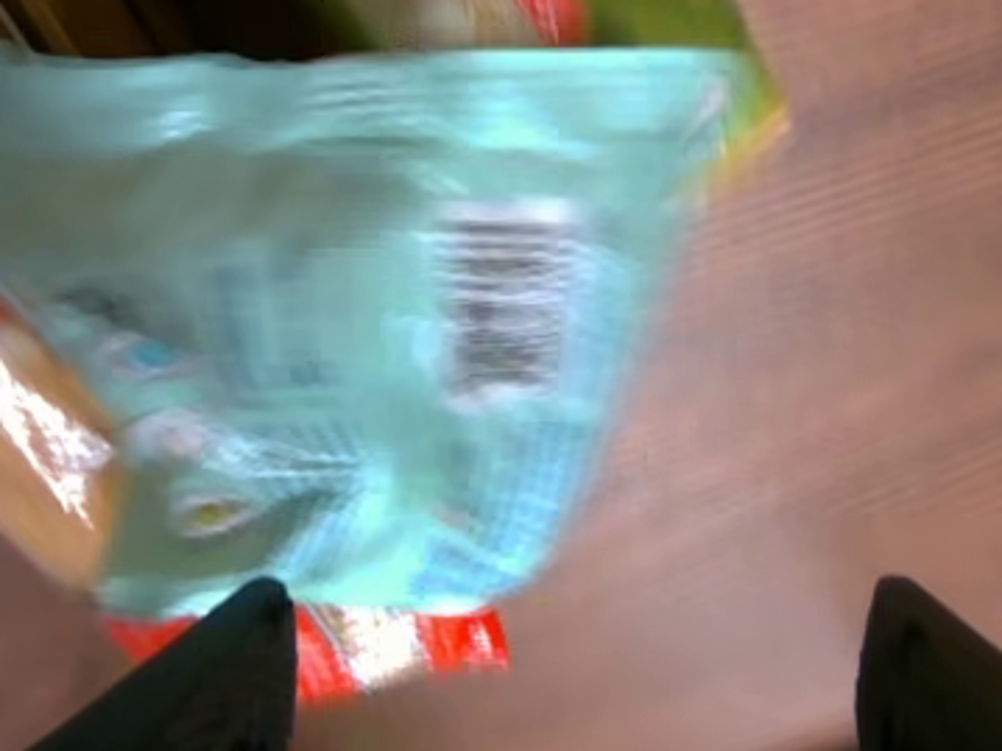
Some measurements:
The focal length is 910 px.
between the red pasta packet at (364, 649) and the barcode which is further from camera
the red pasta packet
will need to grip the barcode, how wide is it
1.5 centimetres
